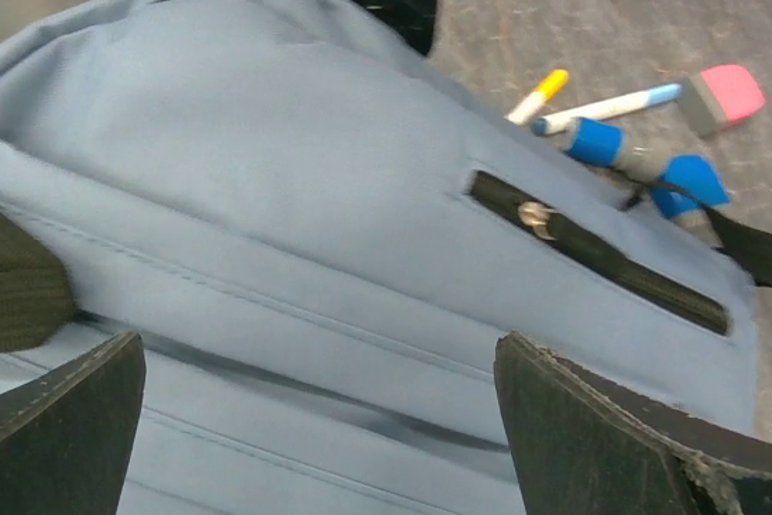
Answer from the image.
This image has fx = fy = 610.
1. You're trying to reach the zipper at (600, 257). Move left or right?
Right.
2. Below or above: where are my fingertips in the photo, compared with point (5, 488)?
The fingertips appear above point (5, 488) in the photo.
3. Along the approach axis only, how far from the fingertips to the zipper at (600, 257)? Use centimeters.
9.2 cm forward.
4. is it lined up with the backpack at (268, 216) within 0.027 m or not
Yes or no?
No.
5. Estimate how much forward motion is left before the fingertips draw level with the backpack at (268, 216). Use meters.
Looks like 0.078 m.
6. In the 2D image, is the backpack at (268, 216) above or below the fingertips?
In the 2D image, the backpack at (268, 216) is above the fingertips.
